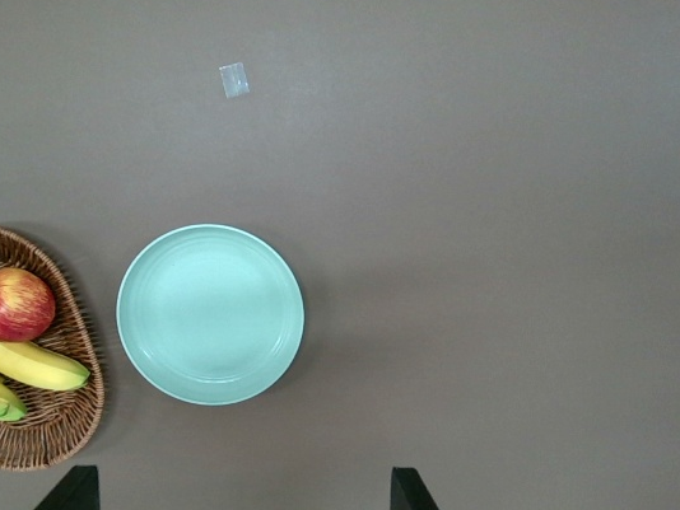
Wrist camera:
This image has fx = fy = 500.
How much more forward travel do the fingers need to be level with the red-yellow apple near (12, 305)?
30.3cm
sideways offset the red-yellow apple near (12, 305) vs gripper
left: 24.2cm
Should the end effector go left or right so it's aligned with the small pale scrap near (236, 83)?
left
How far past the fingertips, in the pointing direction, is the small pale scrap near (236, 83)?
35.4cm
